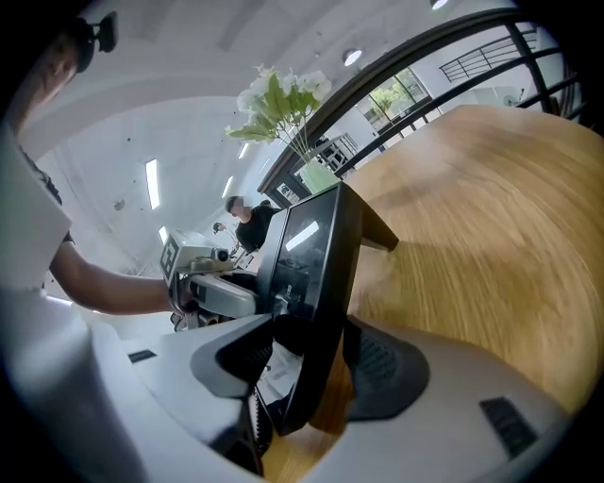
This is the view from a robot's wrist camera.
Input: Looking at this photo, what's the depth of the point at <213, 209>?
Output: Roughly 212.0 inches.
Input: How far into the scene is the point at <233, 308>, counting from the camera?
Output: 4.9 inches.
Input: Hey, which is nearer the camera, the point at <300, 290> or the point at <235, 191>?
Output: Closer: the point at <300, 290>
